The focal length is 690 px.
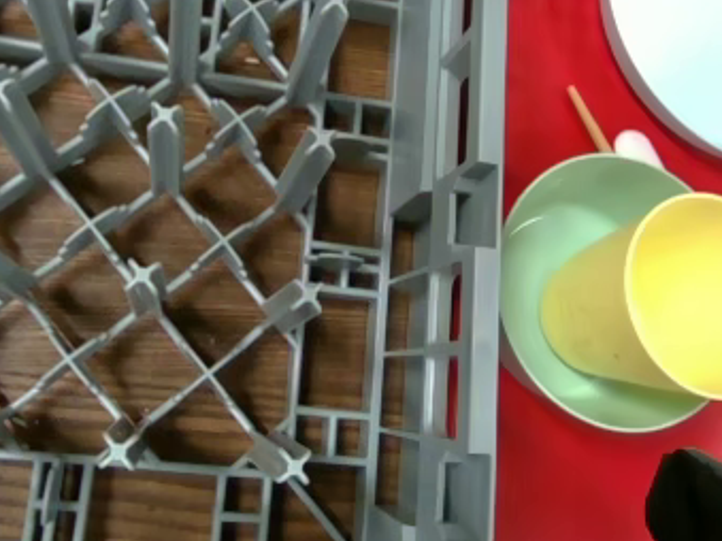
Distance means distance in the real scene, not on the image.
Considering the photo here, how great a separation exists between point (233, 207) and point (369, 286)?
0.071 meters

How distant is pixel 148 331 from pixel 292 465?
89 millimetres

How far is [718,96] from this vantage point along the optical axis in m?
0.383

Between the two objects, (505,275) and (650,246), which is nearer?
(650,246)

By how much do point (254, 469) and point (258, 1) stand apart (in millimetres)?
211

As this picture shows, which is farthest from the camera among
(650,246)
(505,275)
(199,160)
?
(505,275)

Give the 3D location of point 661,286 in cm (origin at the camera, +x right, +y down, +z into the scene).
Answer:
(11.2, 0.6, 26.5)

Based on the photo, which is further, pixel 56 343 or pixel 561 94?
pixel 561 94

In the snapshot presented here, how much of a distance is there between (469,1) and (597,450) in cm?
21.2

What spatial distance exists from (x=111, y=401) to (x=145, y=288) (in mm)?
84

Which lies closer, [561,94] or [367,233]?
[367,233]

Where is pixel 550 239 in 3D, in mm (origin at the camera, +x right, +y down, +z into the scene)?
(92, -15, 343)

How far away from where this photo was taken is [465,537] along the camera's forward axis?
220 mm

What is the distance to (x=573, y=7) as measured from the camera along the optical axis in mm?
372

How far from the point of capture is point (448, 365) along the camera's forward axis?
251 mm

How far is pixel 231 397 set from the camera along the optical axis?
292 mm

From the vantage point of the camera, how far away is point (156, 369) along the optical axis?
285mm

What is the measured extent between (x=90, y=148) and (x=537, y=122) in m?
0.217

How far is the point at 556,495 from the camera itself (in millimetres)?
326

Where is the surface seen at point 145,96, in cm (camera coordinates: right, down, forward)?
(-9.1, -7.4, 28.5)

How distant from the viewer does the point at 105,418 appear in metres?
0.278

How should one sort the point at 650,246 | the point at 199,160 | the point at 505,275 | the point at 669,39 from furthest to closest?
the point at 669,39 → the point at 505,275 → the point at 199,160 → the point at 650,246

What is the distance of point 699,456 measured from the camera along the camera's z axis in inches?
3.54
